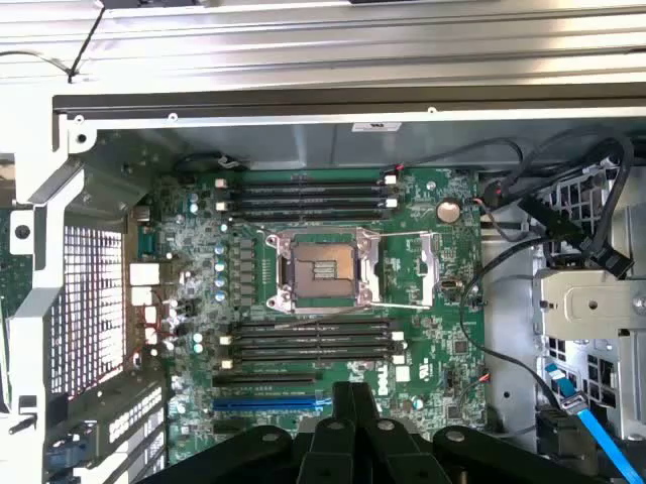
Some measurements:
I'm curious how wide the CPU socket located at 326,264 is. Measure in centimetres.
8.7 centimetres
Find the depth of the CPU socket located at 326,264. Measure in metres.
0.357 metres
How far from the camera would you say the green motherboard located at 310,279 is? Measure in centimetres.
35.6 centimetres
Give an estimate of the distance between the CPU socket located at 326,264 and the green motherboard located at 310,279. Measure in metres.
0.020 metres
